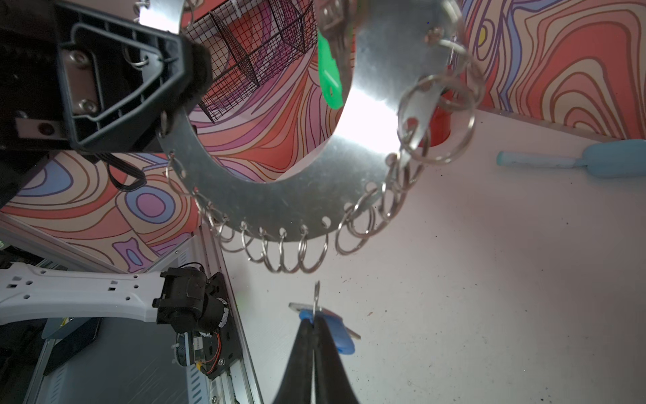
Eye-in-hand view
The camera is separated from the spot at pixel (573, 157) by 0.395m.
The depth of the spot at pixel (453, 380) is 0.291m.
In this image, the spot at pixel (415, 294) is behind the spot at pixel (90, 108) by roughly 0.249m.
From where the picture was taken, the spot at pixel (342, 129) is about 0.081m away.
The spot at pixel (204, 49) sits 0.099m from the camera.
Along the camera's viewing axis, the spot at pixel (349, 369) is 0.341m out.
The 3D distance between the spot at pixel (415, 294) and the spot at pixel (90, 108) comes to 0.421m.
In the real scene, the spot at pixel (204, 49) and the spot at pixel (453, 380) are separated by 0.411m, point to point.
